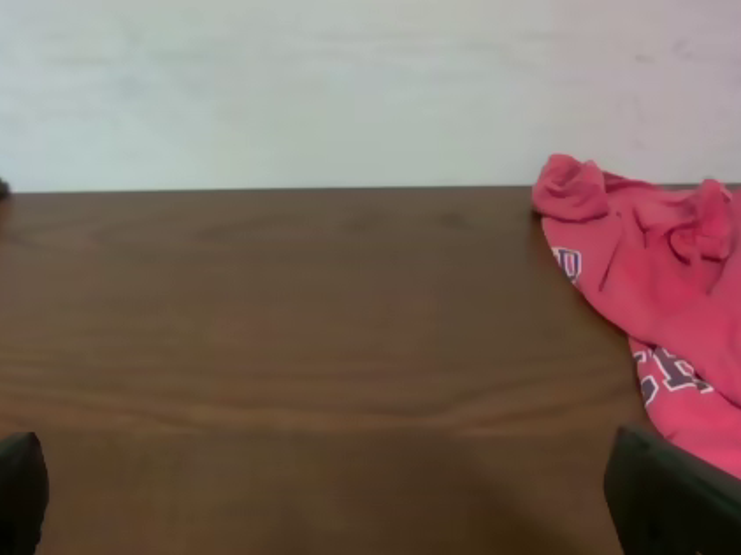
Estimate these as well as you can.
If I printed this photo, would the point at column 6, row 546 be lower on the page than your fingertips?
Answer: Yes.
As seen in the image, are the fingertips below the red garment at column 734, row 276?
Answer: Yes.
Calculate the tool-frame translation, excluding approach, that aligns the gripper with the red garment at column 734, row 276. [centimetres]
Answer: Go 29.9 centimetres to the right and 10.5 centimetres down.
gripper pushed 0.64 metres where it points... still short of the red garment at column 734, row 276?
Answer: No
